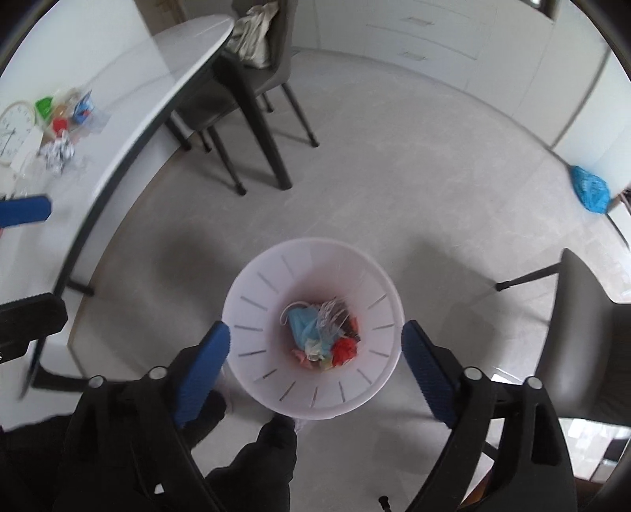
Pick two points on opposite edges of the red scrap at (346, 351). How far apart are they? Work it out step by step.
Actual size: about 5.2 cm
Edges: (331, 351), (357, 351)
Apparent size = 357 - 331 = 26 px
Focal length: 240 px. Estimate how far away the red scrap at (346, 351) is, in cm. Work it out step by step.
Distance from the camera = focal length * actual size / apparent size = 240 * 5.2 / 26 = 48.0 cm
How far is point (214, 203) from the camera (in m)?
1.040
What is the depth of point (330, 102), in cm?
120.5
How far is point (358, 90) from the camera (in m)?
1.232
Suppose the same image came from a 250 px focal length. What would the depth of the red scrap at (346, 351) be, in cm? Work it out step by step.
Distance from the camera = focal length * actual size / apparent size = 250 * 5.2 / 26 = 50.0 cm
